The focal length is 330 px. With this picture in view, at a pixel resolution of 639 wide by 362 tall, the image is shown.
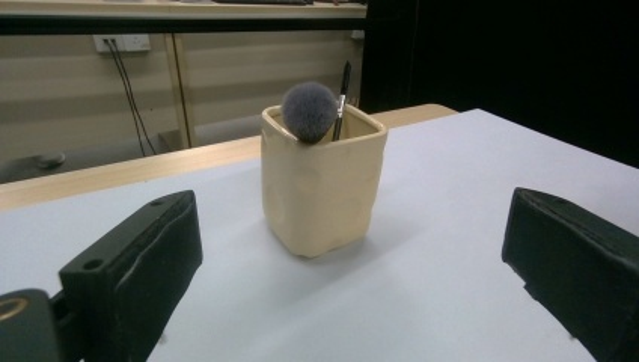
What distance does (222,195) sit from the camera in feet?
1.13

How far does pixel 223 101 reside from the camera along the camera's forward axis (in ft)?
4.91

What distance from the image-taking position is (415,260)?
0.935 feet

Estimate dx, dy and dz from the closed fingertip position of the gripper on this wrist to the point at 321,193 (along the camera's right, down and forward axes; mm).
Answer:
(-8, 2, 122)

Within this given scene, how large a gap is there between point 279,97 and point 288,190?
4.933 feet

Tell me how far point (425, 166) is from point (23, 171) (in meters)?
1.77

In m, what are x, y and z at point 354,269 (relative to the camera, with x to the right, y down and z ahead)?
(0.029, 0.073, 0.272)

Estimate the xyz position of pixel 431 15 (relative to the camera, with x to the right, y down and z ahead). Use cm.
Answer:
(44.4, -65.5, 129.0)

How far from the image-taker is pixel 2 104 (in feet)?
3.41

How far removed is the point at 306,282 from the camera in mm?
256

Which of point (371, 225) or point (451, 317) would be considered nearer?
point (451, 317)

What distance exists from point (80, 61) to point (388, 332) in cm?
133.1

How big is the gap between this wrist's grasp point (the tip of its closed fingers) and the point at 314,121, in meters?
0.09

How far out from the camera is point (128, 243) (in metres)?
0.07

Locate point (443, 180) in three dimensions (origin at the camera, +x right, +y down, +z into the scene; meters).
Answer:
(0.153, -0.001, 0.404)

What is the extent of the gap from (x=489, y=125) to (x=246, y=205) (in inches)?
18.10

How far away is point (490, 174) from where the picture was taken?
0.42 metres

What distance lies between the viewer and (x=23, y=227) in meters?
0.28

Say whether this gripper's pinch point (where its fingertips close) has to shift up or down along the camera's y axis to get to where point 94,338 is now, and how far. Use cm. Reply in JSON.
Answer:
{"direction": "down", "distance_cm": 2.1}

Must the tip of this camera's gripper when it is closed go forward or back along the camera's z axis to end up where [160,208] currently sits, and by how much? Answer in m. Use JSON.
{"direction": "back", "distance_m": 0.034}

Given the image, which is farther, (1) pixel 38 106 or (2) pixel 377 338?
(1) pixel 38 106

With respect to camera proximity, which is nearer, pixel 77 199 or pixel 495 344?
pixel 495 344

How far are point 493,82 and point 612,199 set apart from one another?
32.88 inches

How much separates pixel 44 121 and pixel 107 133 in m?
0.19

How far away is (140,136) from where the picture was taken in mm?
1327

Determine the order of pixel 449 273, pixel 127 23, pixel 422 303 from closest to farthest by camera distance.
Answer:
1. pixel 422 303
2. pixel 449 273
3. pixel 127 23

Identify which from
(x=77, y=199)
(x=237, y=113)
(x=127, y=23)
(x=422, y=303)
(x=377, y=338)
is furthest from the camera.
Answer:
(x=237, y=113)
